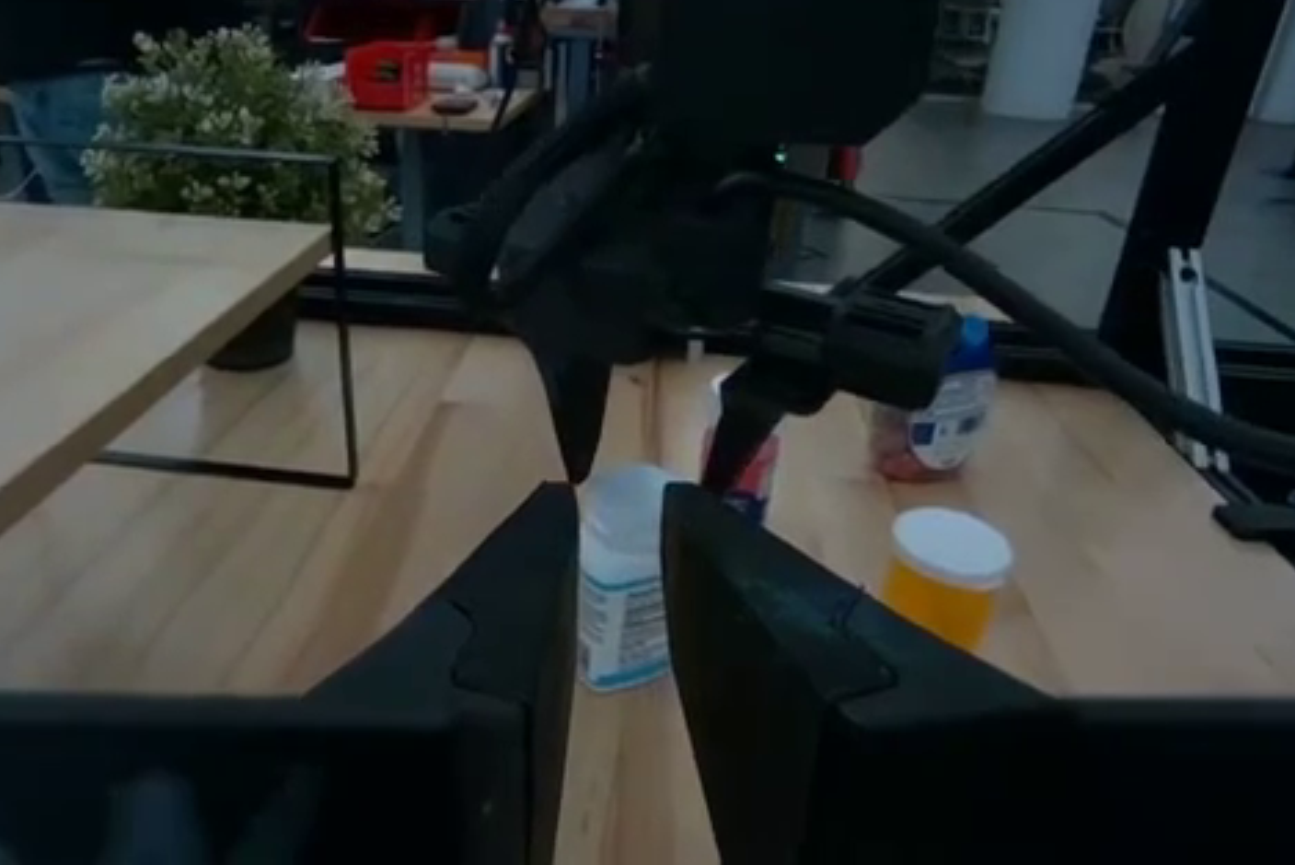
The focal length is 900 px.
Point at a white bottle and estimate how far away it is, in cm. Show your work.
Position in the image: (622, 634)
Opposite edges: (619, 687), (629, 466)
Apparent size = sqrt((629 - 619)^2 + (687 - 466)^2) = 221 px
Actual size ≈ 9.0 cm
Distance from the camera = focal length * actual size / apparent size = 900 * 9.0 / 221 = 36.7 cm
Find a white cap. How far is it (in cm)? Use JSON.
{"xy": [953, 548], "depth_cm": 35.1}
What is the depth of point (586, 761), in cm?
33.3
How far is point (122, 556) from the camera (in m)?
0.430
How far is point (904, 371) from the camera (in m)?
0.254
